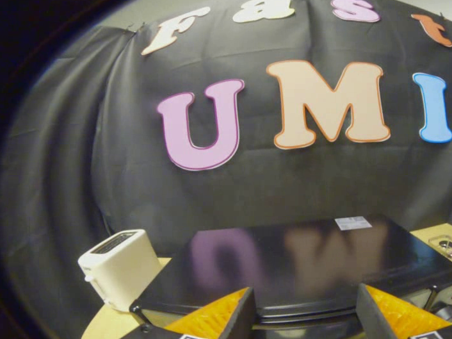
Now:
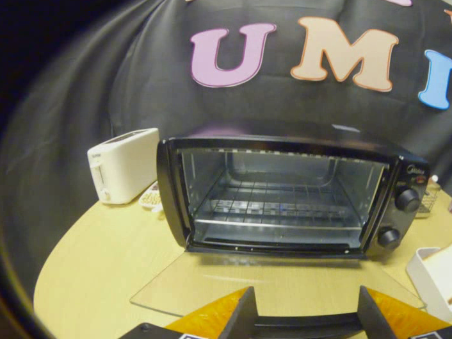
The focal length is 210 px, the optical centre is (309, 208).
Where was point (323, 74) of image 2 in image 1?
[311, 136]
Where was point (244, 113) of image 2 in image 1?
[235, 197]
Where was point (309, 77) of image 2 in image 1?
[296, 144]
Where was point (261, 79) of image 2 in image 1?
[243, 155]
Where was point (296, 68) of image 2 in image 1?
[279, 136]
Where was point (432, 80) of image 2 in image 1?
[429, 110]
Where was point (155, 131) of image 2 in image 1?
[143, 234]
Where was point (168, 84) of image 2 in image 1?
[147, 169]
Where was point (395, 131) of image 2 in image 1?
[404, 184]
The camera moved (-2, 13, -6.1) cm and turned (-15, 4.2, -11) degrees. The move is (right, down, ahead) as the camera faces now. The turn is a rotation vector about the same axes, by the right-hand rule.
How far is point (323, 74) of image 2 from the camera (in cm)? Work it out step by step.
Match in image 1: (311, 136)
Lens distortion: too large to triangulate
Depth ≈ 56.6 cm
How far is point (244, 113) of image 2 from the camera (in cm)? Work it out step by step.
Match in image 1: (235, 197)
Lens distortion: too large to triangulate
Depth ≈ 63.0 cm
